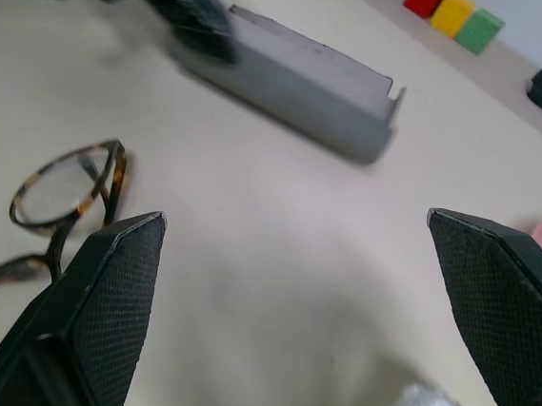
Prompt: Find the distance between the point at [473, 341] and the point at [228, 118].
A. 200 mm B. 103 mm C. 758 mm D. 389 mm
Response: A

Prompt: Checking: how far is the point at [486, 338] from my camera right now?
A. 30 mm B. 48 mm C. 77 mm
Response: C

Prompt: The point at [465, 284] or the point at [228, 118], which one's closer?
A. the point at [465, 284] B. the point at [228, 118]
Response: A

Prompt: Distance of the point at [465, 284] relative to the point at [486, 338]?
Response: 12 mm.

Prompt: What's farther from the viewpoint: the point at [360, 342] or the point at [473, 341]?
A. the point at [473, 341] B. the point at [360, 342]
Response: B

Prompt: What's the z-distance of the point at [530, 397] from the camera?
A. 64 mm B. 130 mm
Response: A

Prompt: Checking: how far is the point at [515, 331] from the point at [360, 342]?
A. 48 mm B. 31 mm C. 114 mm D. 74 mm
Response: C

Prompt: In this picture, how far from the camera is the point at [515, 331]?
A. 455 mm B. 128 mm C. 68 mm D. 242 mm
Response: C

